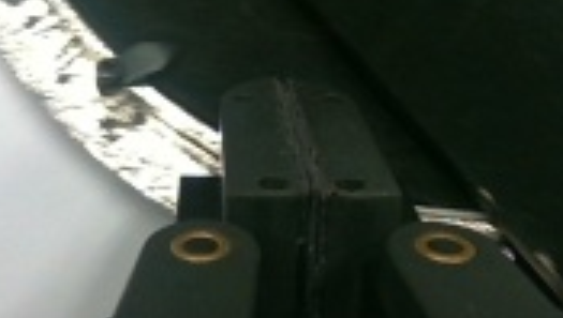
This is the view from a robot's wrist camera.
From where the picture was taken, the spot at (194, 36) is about 12 centimeters away.
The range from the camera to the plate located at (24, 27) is 11 centimeters.
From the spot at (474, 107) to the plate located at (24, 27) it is 8 centimeters.
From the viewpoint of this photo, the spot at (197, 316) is 6 centimeters away.
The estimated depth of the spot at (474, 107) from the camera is 12 centimeters.
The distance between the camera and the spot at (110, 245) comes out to 11 centimeters.
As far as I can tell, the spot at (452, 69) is 12 centimeters from the camera.
